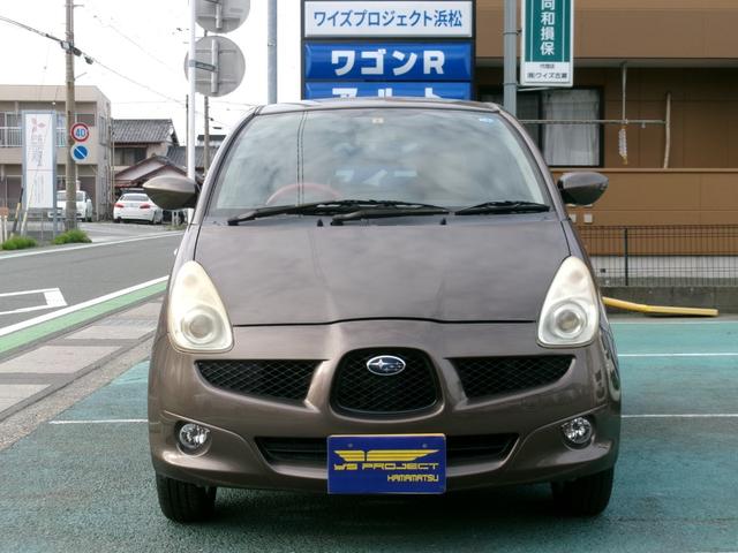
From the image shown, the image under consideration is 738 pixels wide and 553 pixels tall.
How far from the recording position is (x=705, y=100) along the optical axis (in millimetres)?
16453

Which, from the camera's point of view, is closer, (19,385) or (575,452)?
(575,452)

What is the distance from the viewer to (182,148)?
75.1 meters

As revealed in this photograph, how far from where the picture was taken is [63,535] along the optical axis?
148 inches

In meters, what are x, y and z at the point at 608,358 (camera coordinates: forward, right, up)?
(3.54, 0.87, -0.30)

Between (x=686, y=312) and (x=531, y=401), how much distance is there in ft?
27.4

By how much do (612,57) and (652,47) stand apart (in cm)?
63

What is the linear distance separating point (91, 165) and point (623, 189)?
44781 mm

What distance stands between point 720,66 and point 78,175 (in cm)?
4535

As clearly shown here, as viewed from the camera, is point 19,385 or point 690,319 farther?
point 690,319

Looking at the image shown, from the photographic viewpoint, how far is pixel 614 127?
16.5 metres

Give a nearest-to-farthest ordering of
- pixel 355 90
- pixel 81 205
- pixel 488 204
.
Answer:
pixel 488 204
pixel 355 90
pixel 81 205

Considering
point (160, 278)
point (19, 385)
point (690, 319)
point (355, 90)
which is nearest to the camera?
point (19, 385)

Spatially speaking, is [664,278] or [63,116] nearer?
[664,278]

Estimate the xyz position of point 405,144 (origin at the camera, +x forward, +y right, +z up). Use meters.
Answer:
(4.60, 0.17, 0.62)

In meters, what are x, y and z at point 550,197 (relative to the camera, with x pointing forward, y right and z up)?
(4.25, 0.79, 0.35)

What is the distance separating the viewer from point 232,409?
3.31 meters

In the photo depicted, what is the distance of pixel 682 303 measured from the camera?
1134cm

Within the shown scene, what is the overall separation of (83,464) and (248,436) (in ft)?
6.16

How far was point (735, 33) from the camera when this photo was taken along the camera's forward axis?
50.1 ft

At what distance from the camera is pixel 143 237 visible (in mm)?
32000

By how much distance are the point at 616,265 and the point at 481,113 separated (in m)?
7.21

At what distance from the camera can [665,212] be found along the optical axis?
50.0 ft
